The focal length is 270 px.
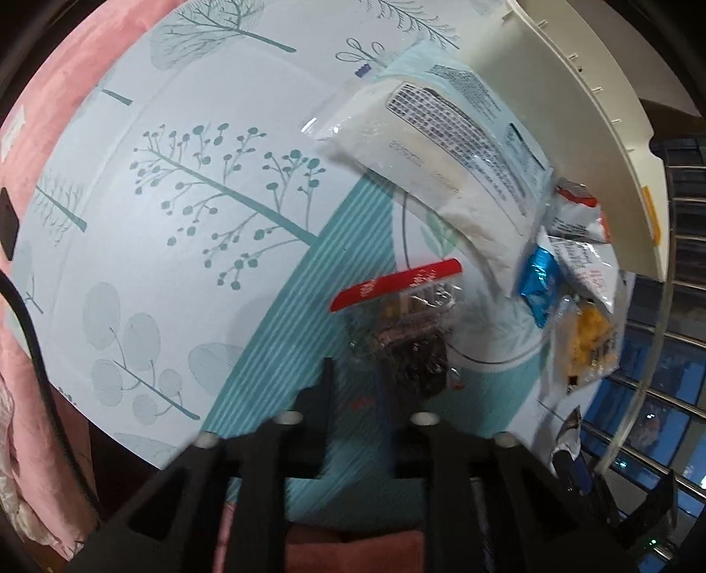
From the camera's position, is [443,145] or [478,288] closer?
[443,145]

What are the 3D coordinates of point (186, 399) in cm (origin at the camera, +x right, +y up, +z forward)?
(-9.9, -6.1, 13.4)

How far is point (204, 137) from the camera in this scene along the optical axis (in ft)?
0.381

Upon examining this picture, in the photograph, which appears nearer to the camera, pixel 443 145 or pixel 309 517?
pixel 443 145

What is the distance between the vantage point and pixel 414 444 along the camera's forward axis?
0.226 feet

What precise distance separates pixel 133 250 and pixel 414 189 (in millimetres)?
162

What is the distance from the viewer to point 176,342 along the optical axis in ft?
0.424

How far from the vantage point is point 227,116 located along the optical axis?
0.384 ft

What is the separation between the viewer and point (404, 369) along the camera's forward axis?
15.3 centimetres

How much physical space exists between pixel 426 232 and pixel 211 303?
0.128 metres

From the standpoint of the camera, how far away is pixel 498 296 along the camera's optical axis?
0.558 ft

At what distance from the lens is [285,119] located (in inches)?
4.94

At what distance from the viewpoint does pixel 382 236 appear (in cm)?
14.8

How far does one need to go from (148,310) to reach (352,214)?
0.129 meters

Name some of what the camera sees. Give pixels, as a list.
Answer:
- red-edged clear packet (406,334)

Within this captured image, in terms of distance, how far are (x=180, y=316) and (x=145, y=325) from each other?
0.085ft

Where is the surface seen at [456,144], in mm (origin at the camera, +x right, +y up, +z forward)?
(58, 85, 125)
